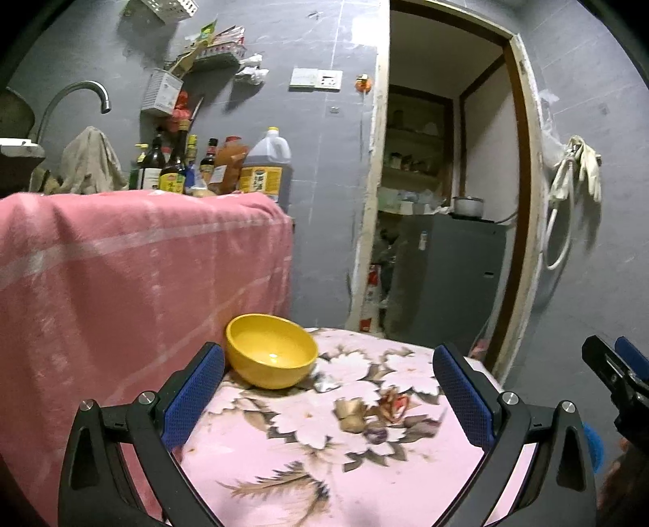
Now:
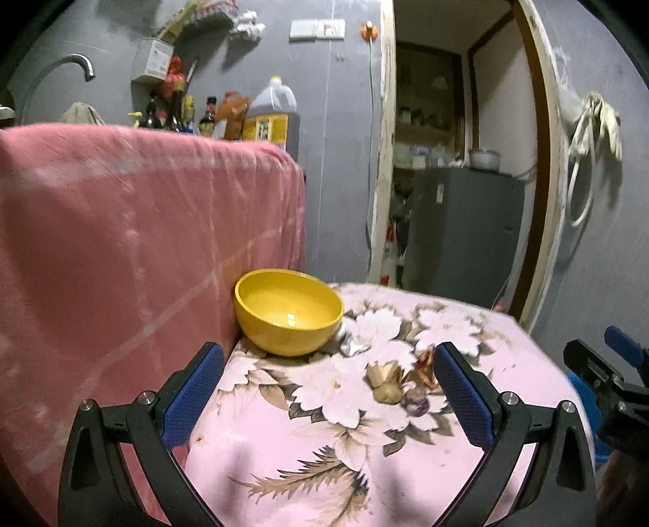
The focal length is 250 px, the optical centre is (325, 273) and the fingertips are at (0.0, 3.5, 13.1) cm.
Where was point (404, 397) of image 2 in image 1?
[366, 428]
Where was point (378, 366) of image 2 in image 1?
[345, 401]
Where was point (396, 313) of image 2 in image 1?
[366, 357]
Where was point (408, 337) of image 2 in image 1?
[374, 378]
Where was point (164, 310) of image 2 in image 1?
[173, 345]
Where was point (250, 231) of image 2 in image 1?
[242, 280]
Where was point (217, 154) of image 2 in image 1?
[219, 218]
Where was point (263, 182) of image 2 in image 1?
[255, 237]
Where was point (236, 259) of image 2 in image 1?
[229, 304]
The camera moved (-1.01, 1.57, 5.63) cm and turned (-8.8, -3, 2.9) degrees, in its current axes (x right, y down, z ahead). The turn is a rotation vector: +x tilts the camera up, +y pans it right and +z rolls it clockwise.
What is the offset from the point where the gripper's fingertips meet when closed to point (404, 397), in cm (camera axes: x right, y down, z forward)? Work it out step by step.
In image 1: (366, 428)
Lens distortion: too large to triangulate
Depth by eye ≈ 22.8 cm
Right of the camera ≈ 8.3 cm
Down from the camera ≈ 13.1 cm
Offset = (right, down, depth) - fingertips = (8.3, 13.1, 22.8) - (0.0, 3.5, 13.1) = (8.3, 9.6, 9.7) cm
Between the fingers? no
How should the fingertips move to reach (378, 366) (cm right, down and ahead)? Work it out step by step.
In image 1: (345, 401)
Lens distortion: too large to triangulate
Depth by eye ≈ 26.4 cm
Right of the camera ≈ 6.0 cm
Down from the camera ≈ 10.6 cm
Offset = (right, down, depth) - fingertips = (6.0, 10.6, 26.4) - (0.0, 3.5, 13.1) = (6.0, 7.1, 13.3) cm
Between the fingers? no
